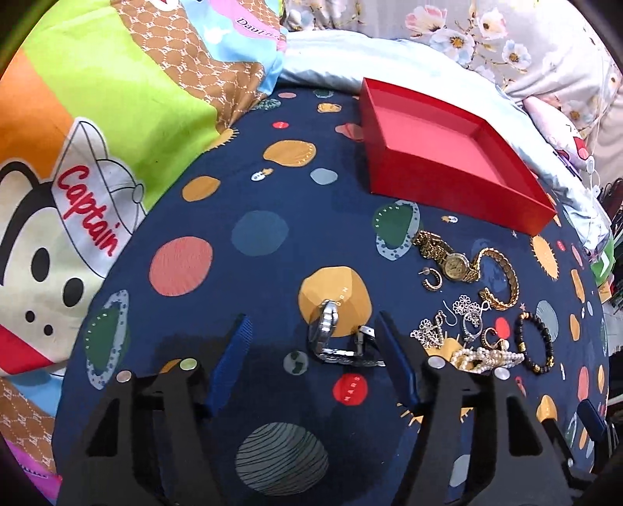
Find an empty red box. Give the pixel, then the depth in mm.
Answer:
(440, 144), 286 mm

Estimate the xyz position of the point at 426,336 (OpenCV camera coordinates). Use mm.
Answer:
(74, 54, 136)

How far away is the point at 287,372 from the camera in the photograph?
0.119 m

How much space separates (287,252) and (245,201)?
0.058 m

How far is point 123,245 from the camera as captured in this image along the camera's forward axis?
156 millimetres

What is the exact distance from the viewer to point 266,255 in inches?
6.23

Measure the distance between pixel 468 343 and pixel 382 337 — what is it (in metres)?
0.093

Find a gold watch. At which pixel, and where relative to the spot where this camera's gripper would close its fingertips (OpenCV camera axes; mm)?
(448,257), offset (104, -31, 31)

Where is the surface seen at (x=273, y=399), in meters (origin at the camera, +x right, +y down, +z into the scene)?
(-0.020, 0.078, 0.109)

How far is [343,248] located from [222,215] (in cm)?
9.5

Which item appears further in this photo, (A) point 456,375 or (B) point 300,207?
(B) point 300,207

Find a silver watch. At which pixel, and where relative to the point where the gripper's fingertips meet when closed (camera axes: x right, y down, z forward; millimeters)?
[322,329], offset (6, 4, -13)

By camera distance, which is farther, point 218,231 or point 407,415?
point 218,231

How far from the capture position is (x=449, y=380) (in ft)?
0.198

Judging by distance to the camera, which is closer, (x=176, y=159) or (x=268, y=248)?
(x=268, y=248)

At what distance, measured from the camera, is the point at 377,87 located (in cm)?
30.2

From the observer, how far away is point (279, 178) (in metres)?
0.203

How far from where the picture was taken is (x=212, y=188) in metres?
0.190

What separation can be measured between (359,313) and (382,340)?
0.046 metres

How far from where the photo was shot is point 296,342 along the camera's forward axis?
0.129 metres
